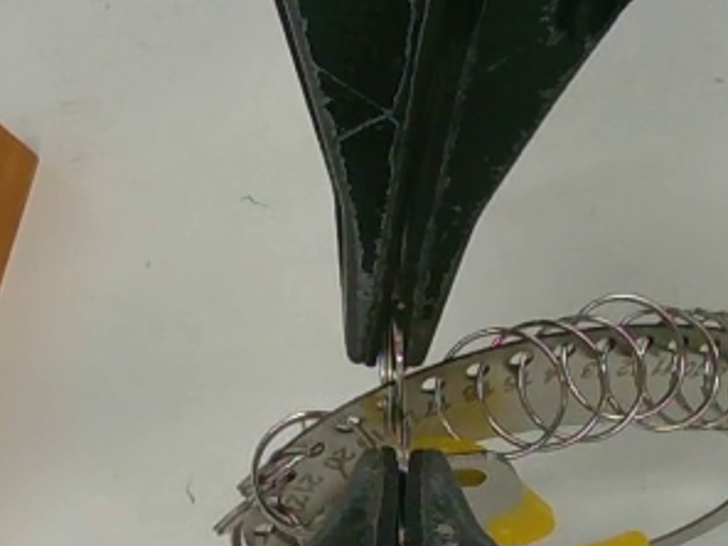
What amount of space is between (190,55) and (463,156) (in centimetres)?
42.4

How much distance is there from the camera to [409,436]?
0.493 feet

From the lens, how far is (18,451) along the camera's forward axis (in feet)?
1.375

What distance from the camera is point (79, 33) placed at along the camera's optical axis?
0.597 metres

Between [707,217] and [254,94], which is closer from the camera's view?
[707,217]

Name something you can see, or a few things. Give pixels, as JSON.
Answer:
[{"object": "keyring", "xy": [650, 402]}]

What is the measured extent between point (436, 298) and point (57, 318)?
1.134ft

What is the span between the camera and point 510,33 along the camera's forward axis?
104 millimetres

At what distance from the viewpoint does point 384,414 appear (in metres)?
0.153

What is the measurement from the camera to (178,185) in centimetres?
46.3

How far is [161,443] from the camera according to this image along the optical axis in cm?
37.8

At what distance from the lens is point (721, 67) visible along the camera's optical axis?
342mm

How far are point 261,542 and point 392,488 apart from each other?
5.9 centimetres

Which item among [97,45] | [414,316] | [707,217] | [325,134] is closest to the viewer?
[325,134]

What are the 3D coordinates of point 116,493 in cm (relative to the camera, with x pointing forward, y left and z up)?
(37.6, 9.7, -8.6)

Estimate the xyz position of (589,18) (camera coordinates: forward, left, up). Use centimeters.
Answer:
(10.3, -2.4, 2.7)

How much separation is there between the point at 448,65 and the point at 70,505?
1.069 ft
